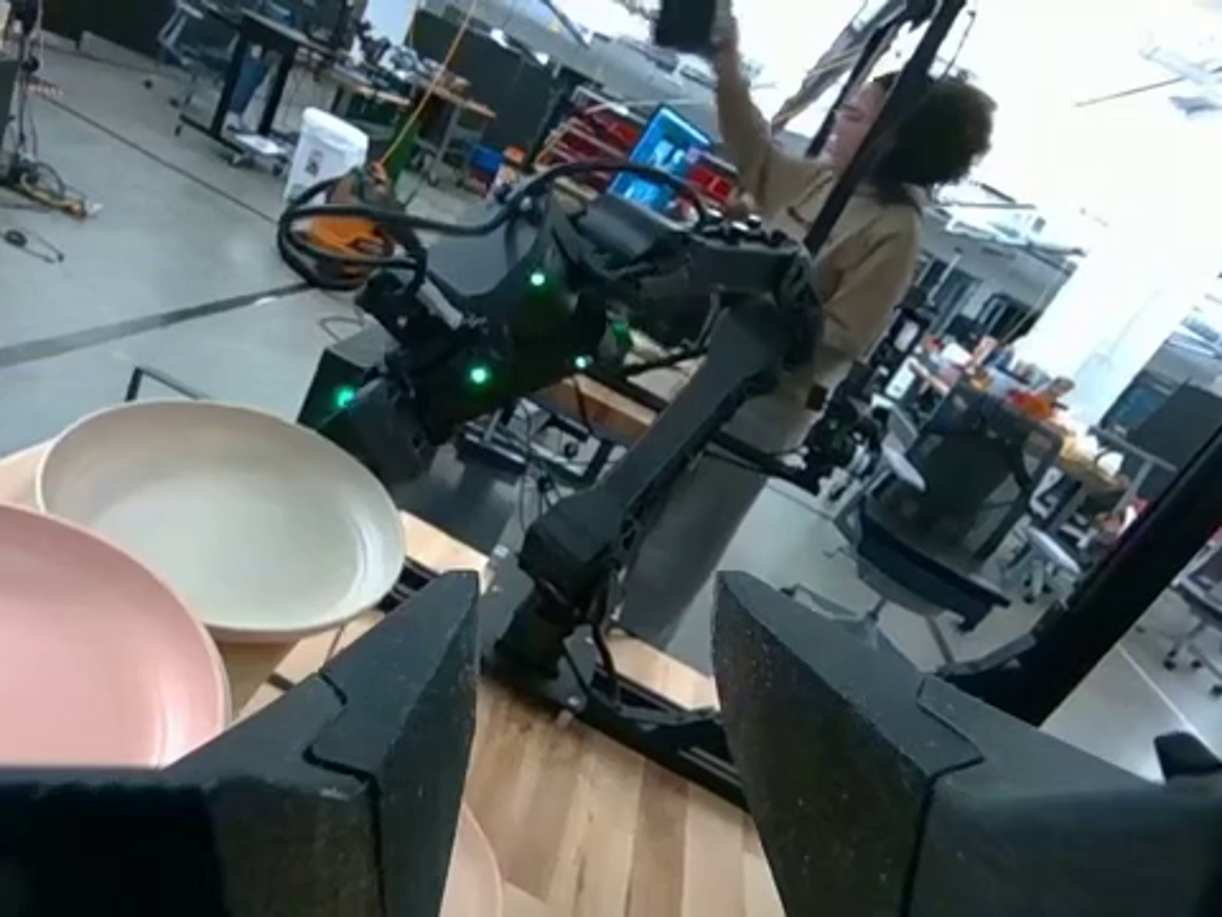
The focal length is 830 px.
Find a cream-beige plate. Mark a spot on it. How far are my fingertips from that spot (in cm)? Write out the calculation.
Where the fingertips would meet: at (608, 609), depth ≈ 11.0 cm
Cream-beige plate: at (240, 505), depth ≈ 51.1 cm
Ahead = object depth - fingertip depth = 51.1 - 11.0 = 40.1 cm
Right of the fingertips ≈ -19.1 cm
Down from the fingertips ≈ 0.6 cm
Distance = √(ahead² + right² + down²) = √(40.1² + (-19.1)² + 0.6²) = 44.4 cm
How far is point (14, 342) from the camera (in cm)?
254.3
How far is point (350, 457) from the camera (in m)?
0.532
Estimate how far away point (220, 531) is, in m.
0.491
